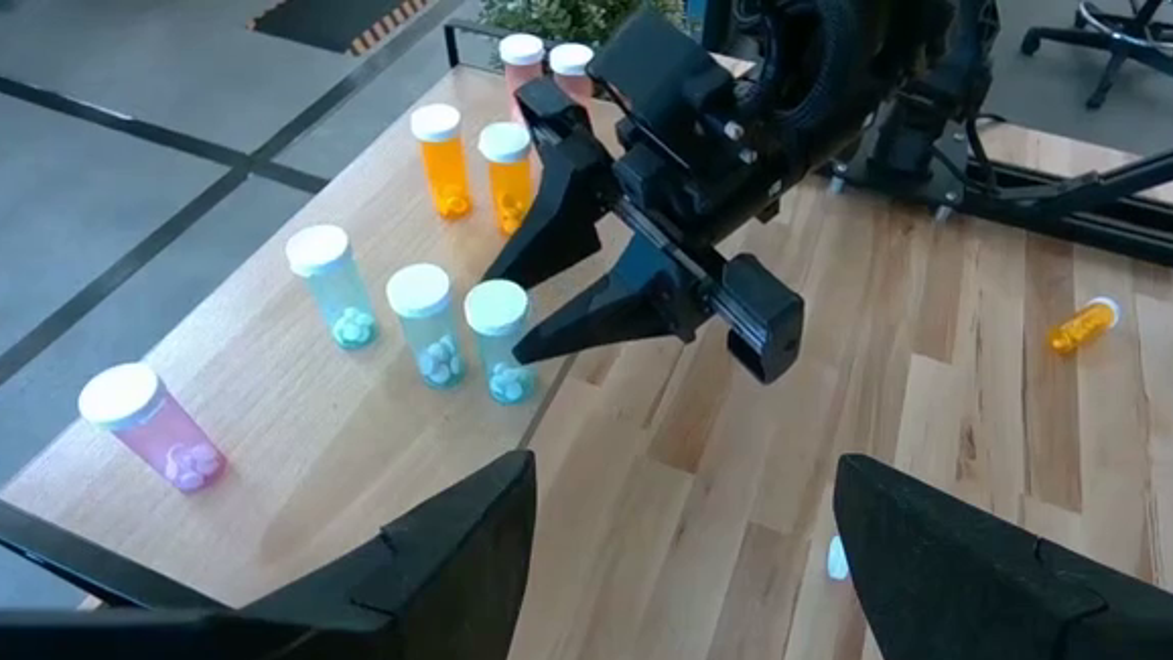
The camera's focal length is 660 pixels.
Q: Which of the two gets the larger horizontal pixel coordinate, the orange medicine bottle located at 1096,315 or the pink bottle located at 128,405?
[1] the orange medicine bottle
[2] the pink bottle
A: 1
Q: Picture this frame reflected across its vertical center line. On which side of the pink bottle located at 128,405, right or left, does the orange medicine bottle located at 1096,315 land?
[1] left
[2] right
A: 1
